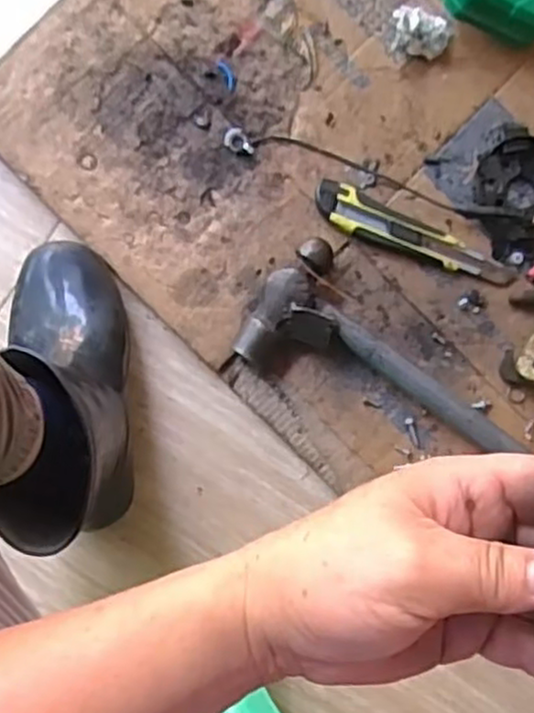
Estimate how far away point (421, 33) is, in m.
0.638
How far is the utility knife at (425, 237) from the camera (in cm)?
66.4
